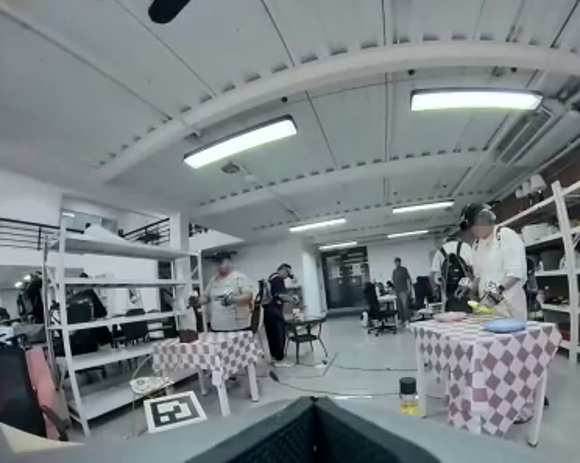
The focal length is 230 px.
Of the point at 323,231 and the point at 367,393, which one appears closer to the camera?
the point at 367,393

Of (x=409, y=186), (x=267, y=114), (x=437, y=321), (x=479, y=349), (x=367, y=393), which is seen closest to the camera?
(x=479, y=349)

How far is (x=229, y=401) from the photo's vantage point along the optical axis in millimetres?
1985

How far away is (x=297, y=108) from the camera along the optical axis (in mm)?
2278

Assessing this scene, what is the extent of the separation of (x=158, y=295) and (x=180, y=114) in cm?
429.8

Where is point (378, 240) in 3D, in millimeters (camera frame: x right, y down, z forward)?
(2196, 186, 5656)

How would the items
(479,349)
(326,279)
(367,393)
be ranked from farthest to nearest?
(326,279) → (367,393) → (479,349)

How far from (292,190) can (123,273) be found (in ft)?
16.214

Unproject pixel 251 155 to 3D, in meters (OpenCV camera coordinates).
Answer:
(-0.483, -0.970, 3.008)

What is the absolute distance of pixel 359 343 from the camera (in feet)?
12.147

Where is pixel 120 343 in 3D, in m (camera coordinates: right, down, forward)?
(-2.368, 1.407, 2.639)

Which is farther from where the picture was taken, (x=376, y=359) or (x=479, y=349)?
(x=376, y=359)

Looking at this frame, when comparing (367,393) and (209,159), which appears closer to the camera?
(367,393)

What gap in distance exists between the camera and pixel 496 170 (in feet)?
10.198

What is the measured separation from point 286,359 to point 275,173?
284.0 cm

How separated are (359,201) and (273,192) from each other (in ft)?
5.967

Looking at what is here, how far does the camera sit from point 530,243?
2.218 metres

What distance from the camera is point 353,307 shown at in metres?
5.597

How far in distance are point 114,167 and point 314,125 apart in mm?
2288

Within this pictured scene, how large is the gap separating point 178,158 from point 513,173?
511.7 centimetres

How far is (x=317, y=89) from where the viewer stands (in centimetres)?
204.9

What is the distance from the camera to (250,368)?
2048 millimetres

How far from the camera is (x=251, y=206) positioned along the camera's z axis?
4527mm
